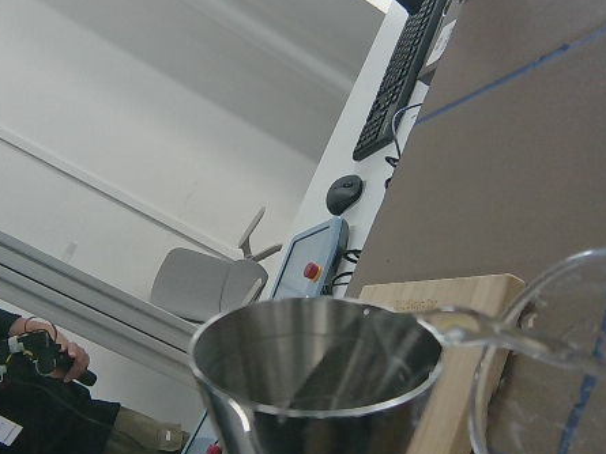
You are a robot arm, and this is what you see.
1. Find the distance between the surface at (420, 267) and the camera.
About 0.65m.
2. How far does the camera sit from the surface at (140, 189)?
About 2.60m.
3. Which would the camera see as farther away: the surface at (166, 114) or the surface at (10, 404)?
The surface at (166, 114).
